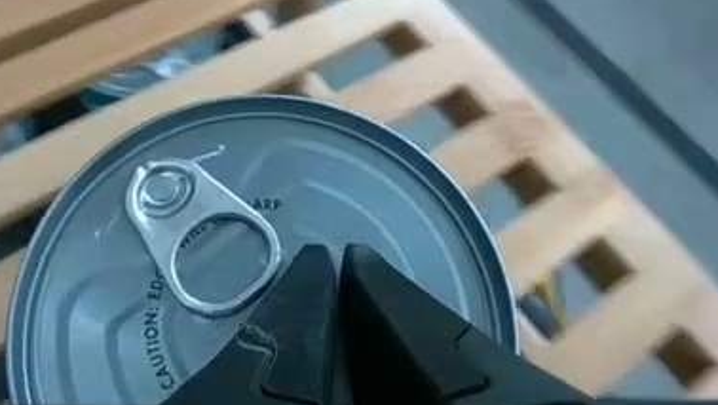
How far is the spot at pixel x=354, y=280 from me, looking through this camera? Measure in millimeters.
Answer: Seen from the camera, the spot at pixel x=354, y=280 lies at a depth of 94 millimeters.
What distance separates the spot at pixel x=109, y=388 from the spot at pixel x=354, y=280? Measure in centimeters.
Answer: The straight-line distance between the spot at pixel x=109, y=388 and the spot at pixel x=354, y=280 is 4.9 centimeters.
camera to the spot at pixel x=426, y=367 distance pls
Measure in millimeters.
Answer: Relative to the camera, the spot at pixel x=426, y=367 sits at a depth of 67 millimeters.
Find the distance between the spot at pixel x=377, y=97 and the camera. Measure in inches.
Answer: The distance from the camera to the spot at pixel x=377, y=97 is 6.8 inches.
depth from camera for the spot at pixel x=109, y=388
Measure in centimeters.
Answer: From the viewpoint of this photo, the spot at pixel x=109, y=388 is 10.6 centimeters away.
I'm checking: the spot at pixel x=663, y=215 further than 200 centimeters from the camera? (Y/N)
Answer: N
